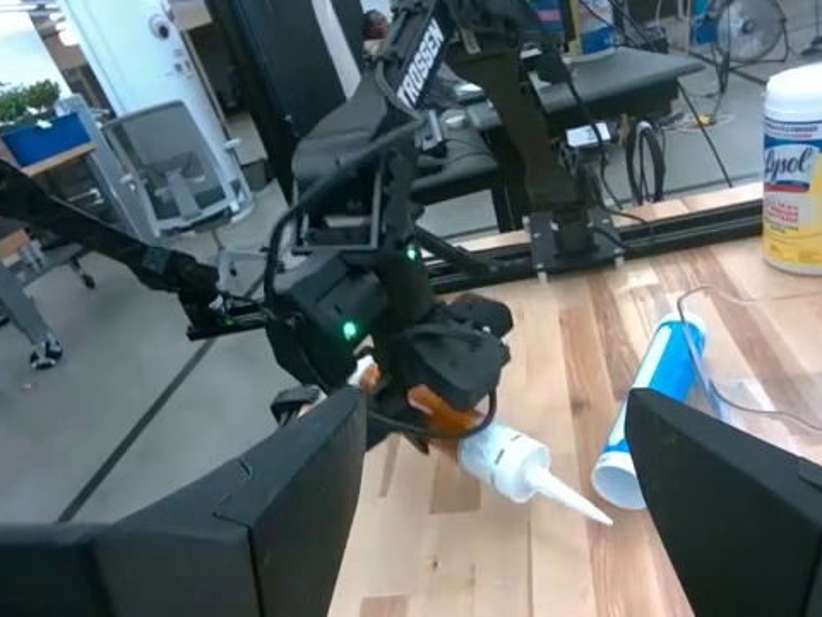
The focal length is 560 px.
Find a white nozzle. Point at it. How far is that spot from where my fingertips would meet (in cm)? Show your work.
Where the fingertips would meet: at (499, 405), depth: about 10.9 cm
White nozzle: at (559, 492), depth: about 41.3 cm
Ahead = object depth - fingertip depth = 41.3 - 10.9 = 30.4 cm
Right of the fingertips: about 7.4 cm
Down from the fingertips: about 11.7 cm
Straight-line distance = sqrt(ahead^2 + right^2 + down^2) = sqrt(30.4^2 + 7.4^2 + 11.7^2) = 33.4 cm
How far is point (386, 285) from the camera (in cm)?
39.3
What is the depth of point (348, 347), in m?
0.344
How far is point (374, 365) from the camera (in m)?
0.445
